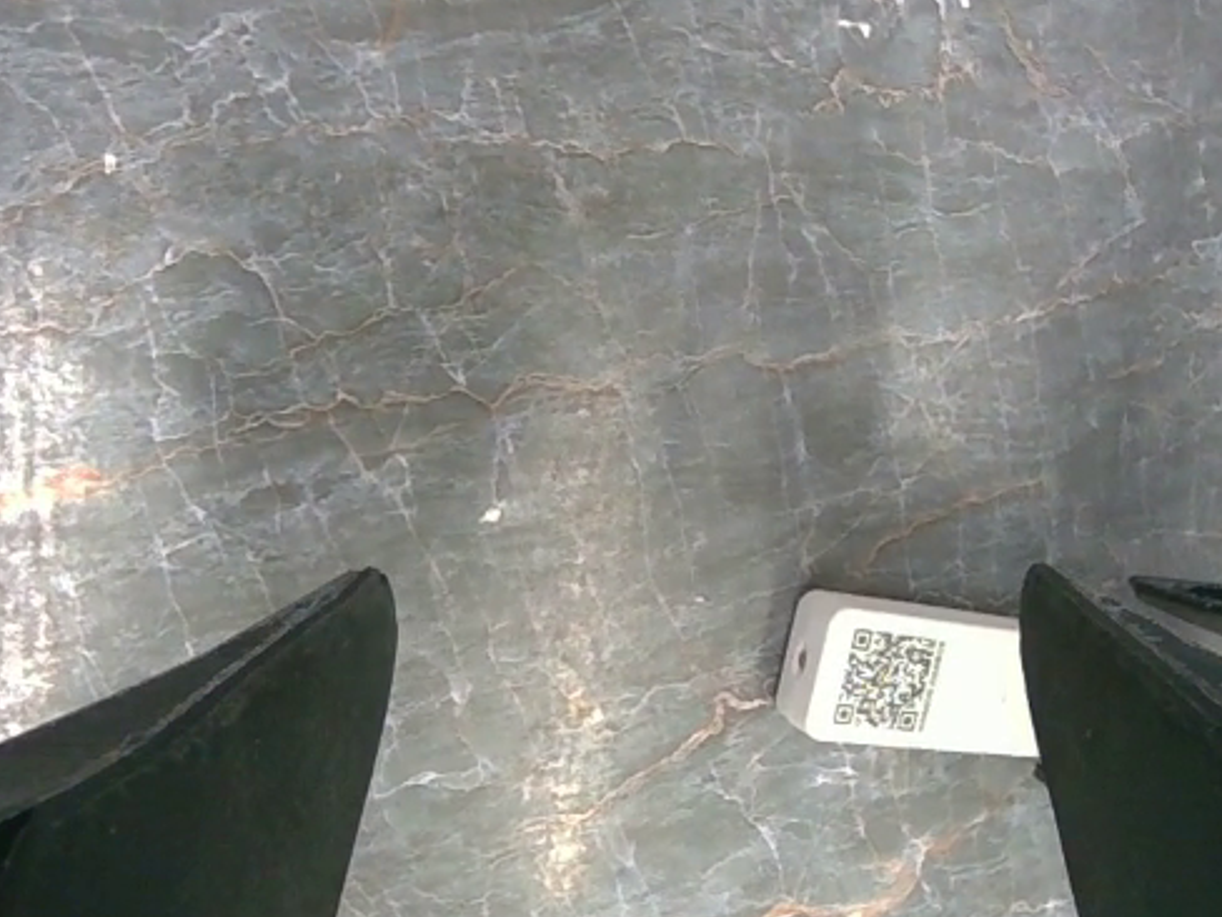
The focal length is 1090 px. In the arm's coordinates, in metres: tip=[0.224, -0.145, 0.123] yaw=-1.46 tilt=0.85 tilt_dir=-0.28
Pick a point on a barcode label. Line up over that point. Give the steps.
Barcode label: pixel (890, 682)
Spot straight below the gripper: (517, 490)
Offset right in the image ≈ 0.090 m
Offset up in the image ≈ -0.053 m
Image right, in the arm's axes = (cos(yaw), sin(yaw)) = (cos(-1.46), sin(-1.46)) = (0.111, -0.994)
Image up, in the arm's axes = (-sin(yaw), cos(yaw)) = (0.994, 0.111)
Move = offset right × image right + offset up × image up = 0.090 × (0.111, -0.994) + (-0.053) × (0.994, 0.111) = (-0.043, -0.095) m
Target = tip + move = (0.224, -0.145) + (-0.043, -0.095) = (0.181, -0.240) m
Distance to move = √((-0.043)² + (-0.095)²) = 0.104 m
Lined up already (within 0.02 m)? 0.104 ≥ 0.02, so no
